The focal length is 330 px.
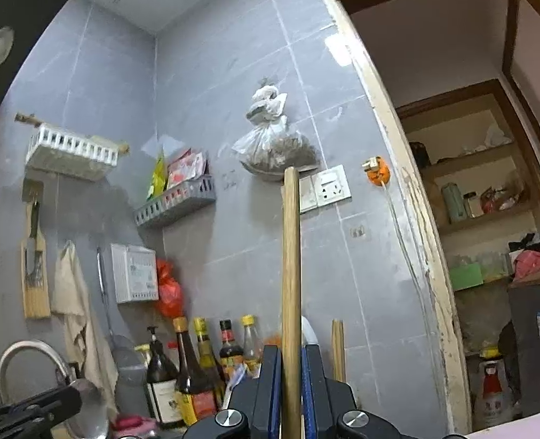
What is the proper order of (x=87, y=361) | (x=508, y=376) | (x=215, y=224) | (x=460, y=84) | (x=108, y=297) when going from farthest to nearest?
(x=460, y=84) > (x=508, y=376) > (x=215, y=224) > (x=108, y=297) > (x=87, y=361)

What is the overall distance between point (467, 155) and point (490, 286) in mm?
820

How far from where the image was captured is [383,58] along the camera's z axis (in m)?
1.842

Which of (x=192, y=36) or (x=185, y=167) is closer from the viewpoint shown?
(x=185, y=167)

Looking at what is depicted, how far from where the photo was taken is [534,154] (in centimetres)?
146.6

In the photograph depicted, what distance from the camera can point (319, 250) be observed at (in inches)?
30.65

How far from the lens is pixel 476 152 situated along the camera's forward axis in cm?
173.2

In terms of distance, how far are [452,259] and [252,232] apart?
146.1cm

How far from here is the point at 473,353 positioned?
1.522 metres

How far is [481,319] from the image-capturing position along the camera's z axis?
5.226 ft

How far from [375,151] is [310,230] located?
0.253m

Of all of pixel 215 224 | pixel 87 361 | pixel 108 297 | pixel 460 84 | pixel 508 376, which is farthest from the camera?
pixel 460 84

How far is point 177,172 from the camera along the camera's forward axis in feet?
3.151

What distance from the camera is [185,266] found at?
99.0cm

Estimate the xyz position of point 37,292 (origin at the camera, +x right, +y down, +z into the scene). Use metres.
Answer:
(-0.548, 0.146, 0.613)

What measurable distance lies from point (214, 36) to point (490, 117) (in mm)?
1788

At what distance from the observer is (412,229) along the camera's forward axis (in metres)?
0.681

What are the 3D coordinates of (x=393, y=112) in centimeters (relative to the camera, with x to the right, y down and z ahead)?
(31.0, -28.4, 77.5)

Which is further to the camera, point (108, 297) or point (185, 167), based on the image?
point (185, 167)

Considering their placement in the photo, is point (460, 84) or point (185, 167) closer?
point (185, 167)

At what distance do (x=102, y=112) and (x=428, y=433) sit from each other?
4.370ft

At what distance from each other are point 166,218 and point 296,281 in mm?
912

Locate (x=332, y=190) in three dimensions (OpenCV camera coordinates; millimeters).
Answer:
(148, -72, 782)
